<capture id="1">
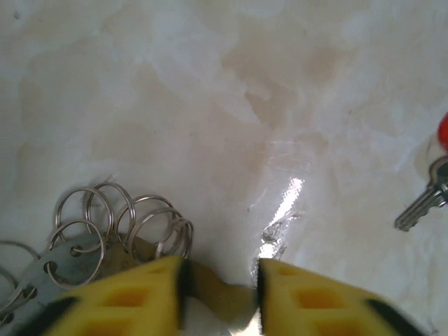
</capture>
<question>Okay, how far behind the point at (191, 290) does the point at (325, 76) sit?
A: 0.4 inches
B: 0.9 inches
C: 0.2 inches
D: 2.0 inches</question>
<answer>B</answer>
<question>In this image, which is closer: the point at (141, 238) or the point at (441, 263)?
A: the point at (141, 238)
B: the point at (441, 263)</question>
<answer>A</answer>
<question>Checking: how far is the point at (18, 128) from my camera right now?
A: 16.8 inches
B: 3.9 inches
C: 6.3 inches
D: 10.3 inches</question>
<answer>B</answer>
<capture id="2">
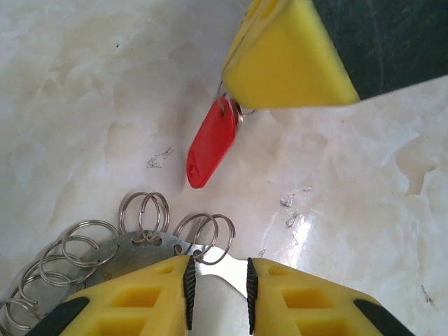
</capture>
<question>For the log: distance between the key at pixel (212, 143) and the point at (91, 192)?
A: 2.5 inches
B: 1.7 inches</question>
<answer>A</answer>
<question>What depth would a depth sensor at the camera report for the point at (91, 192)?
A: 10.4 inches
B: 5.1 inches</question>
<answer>B</answer>
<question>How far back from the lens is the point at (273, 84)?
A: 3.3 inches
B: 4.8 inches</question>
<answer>A</answer>
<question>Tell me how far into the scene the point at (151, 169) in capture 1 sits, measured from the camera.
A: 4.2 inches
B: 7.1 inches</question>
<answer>A</answer>
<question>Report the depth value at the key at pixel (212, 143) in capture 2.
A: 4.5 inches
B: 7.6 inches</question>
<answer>A</answer>
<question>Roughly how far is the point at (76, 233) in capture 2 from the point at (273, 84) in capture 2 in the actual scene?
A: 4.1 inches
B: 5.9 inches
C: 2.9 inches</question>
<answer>A</answer>
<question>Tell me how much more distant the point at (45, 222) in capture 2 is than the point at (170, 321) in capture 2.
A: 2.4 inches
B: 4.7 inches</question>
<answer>A</answer>
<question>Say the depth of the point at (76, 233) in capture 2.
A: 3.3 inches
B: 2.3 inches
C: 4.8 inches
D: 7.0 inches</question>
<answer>C</answer>
